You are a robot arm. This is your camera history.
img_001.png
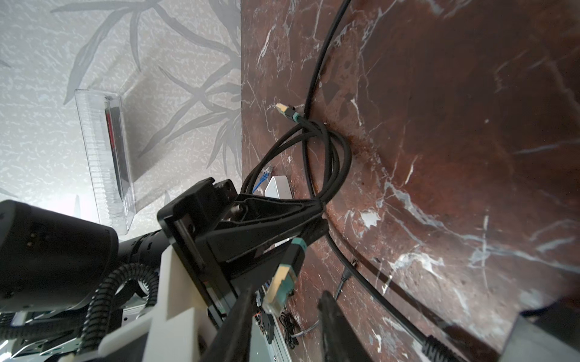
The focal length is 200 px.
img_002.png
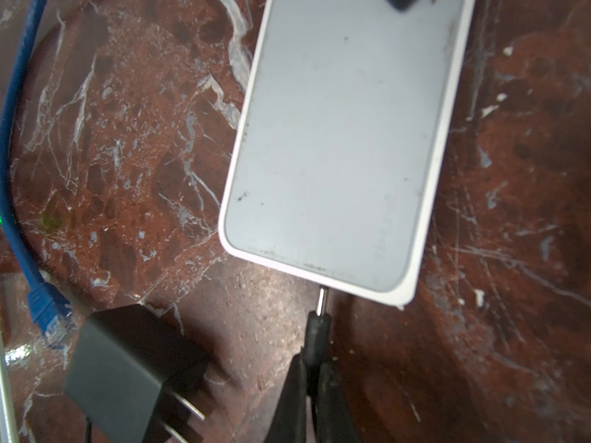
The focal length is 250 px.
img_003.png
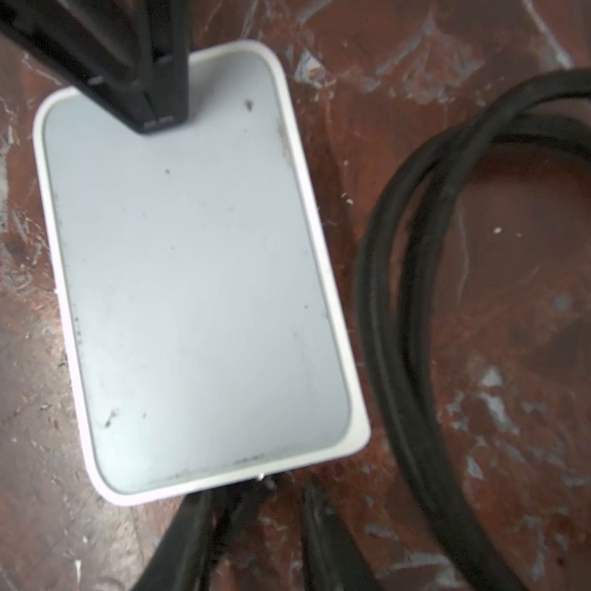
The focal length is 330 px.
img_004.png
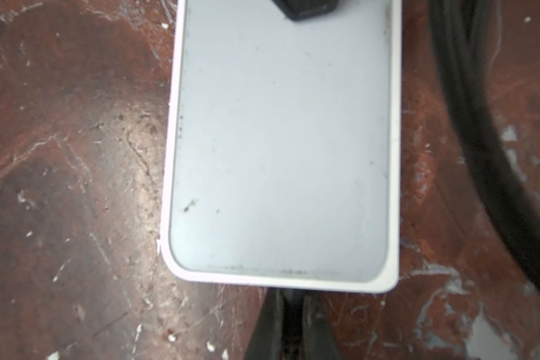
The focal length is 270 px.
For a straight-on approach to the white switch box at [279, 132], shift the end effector 2 mm to the left and 52 mm up.
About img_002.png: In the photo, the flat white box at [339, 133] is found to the right of the gripper.
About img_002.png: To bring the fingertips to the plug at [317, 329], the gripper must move 4 mm to the right, 19 mm up and 1 mm back.
